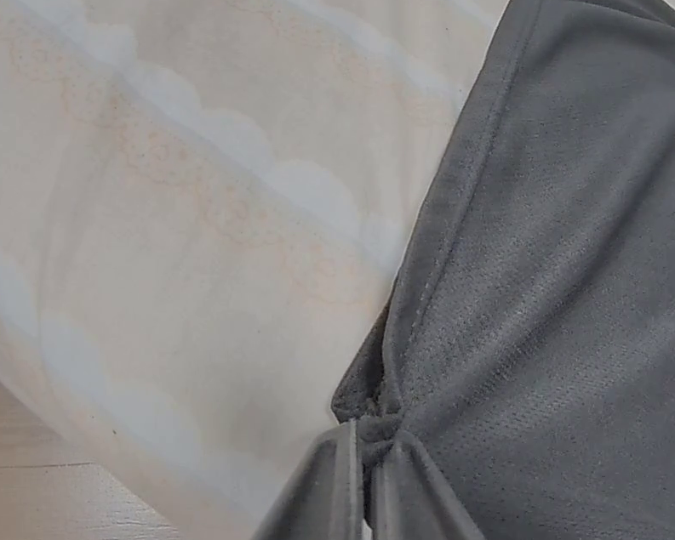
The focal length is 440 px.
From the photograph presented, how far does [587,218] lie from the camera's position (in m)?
0.15

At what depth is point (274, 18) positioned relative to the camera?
0.507ft

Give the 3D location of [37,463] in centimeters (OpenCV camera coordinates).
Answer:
(-32.7, 21.7, 42.0)

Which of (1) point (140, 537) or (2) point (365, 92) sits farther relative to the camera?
(1) point (140, 537)

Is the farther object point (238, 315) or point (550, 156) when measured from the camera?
point (550, 156)

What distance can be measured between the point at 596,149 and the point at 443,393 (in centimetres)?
13.5

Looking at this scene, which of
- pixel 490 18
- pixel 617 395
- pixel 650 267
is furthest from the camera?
pixel 490 18

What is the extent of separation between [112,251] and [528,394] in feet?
0.41

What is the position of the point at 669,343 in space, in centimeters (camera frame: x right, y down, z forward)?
(12.8, 3.2, 14.6)

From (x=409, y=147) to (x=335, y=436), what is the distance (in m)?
0.10

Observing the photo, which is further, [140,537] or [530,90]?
[140,537]

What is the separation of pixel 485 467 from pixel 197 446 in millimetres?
76

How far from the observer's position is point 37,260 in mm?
106

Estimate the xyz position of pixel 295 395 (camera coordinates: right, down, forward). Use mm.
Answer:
(-11, 31, 110)

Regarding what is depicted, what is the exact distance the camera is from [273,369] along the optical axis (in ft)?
0.36

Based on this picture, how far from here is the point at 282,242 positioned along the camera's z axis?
122 mm

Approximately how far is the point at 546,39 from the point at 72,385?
0.828ft

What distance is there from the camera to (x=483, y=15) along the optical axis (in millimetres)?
200

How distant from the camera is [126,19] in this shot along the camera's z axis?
0.13 m

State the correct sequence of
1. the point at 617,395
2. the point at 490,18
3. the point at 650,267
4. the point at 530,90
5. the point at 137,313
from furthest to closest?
the point at 490,18 → the point at 530,90 → the point at 650,267 → the point at 617,395 → the point at 137,313

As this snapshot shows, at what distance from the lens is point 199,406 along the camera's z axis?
0.11 meters

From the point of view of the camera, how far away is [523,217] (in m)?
0.14
